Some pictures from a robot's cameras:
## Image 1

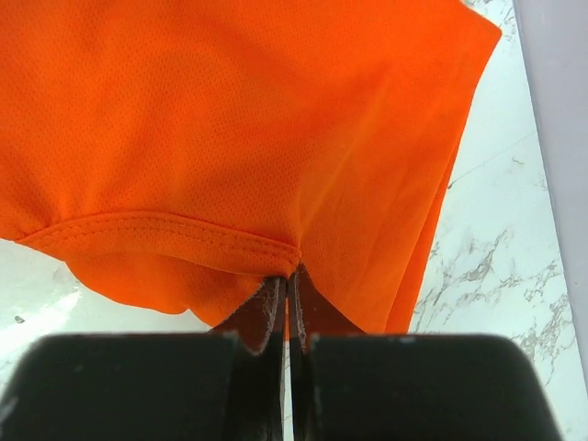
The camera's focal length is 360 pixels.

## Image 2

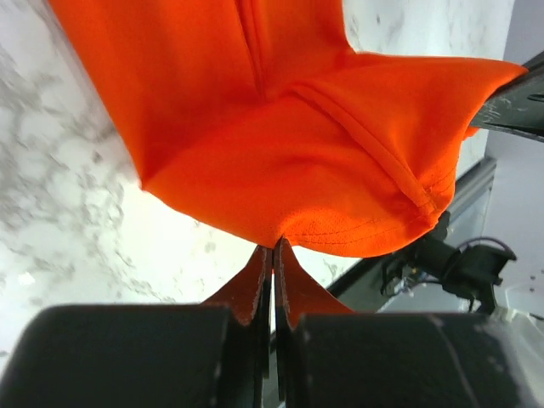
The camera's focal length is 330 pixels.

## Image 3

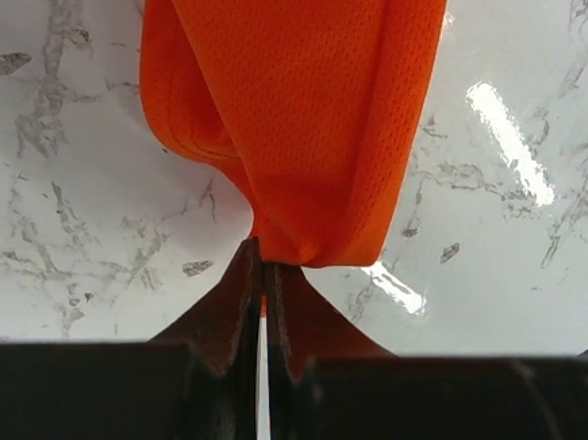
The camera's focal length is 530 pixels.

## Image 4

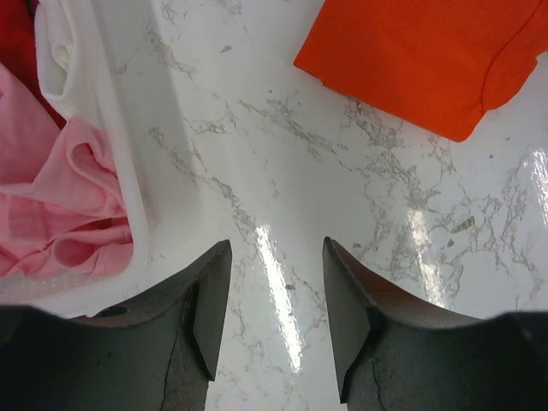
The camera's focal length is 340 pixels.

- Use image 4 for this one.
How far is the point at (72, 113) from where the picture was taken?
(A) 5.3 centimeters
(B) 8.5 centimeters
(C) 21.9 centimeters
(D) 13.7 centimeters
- C
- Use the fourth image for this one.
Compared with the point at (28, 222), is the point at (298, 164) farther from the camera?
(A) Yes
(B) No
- A
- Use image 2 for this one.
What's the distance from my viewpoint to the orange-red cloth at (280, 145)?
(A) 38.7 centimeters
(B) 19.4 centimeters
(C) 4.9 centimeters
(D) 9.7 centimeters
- B
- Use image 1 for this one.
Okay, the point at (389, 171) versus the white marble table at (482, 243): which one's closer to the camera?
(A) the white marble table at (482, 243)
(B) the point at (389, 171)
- B
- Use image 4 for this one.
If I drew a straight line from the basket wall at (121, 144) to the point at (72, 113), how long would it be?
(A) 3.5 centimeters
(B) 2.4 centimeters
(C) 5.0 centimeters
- A
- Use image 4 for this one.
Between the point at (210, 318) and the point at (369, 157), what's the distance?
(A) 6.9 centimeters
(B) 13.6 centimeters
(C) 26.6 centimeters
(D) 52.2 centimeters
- C
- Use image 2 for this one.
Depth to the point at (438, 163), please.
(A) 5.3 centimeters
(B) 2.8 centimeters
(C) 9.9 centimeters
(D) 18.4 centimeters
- D
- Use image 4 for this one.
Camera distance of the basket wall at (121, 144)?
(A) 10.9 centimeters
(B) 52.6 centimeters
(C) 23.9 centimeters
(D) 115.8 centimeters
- C
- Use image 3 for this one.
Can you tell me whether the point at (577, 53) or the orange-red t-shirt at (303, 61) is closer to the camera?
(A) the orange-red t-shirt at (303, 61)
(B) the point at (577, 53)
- A
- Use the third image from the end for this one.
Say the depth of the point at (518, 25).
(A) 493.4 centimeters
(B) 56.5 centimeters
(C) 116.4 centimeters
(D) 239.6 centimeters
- B
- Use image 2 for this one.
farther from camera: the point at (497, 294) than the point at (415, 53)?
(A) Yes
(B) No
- A
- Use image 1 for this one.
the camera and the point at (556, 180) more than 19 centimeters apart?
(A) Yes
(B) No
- A
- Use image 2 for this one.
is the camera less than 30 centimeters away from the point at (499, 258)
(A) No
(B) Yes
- A
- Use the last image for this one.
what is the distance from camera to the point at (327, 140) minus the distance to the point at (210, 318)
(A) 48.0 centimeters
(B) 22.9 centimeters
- B
